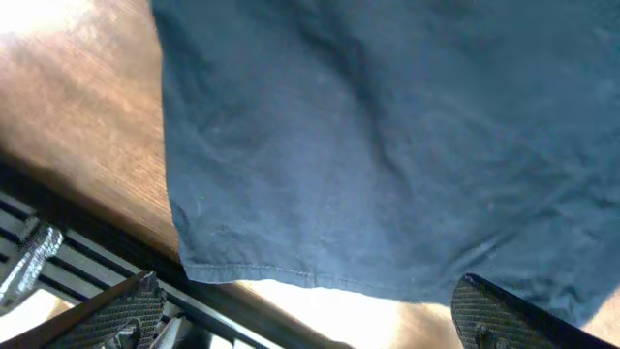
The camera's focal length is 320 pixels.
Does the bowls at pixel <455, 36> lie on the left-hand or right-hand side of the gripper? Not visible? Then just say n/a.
n/a
Point to a dark metal rail, then give the depth in cm. Not visible? Then just say n/a.
<57, 262>, 20.1 centimetres
